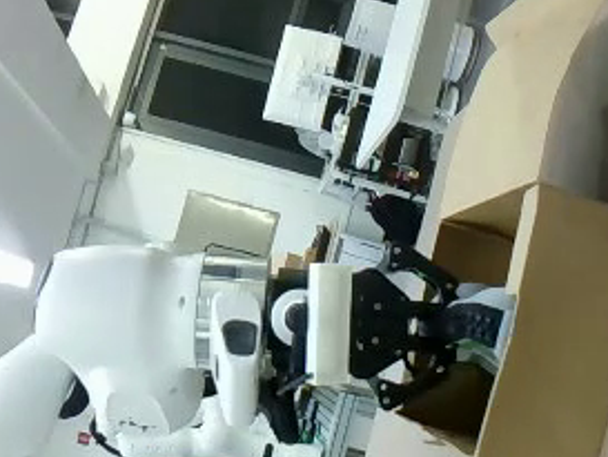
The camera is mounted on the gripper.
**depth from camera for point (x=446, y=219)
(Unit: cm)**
Approximately 70.7 cm.

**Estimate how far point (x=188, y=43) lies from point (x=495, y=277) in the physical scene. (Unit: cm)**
Best guess: 569.9 cm.

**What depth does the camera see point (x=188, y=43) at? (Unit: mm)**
Approximately 6119 mm.

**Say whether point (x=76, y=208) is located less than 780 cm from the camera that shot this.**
yes

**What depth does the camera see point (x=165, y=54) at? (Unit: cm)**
610.1 cm from the camera.

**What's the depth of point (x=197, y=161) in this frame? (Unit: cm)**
Looks like 579.6 cm.

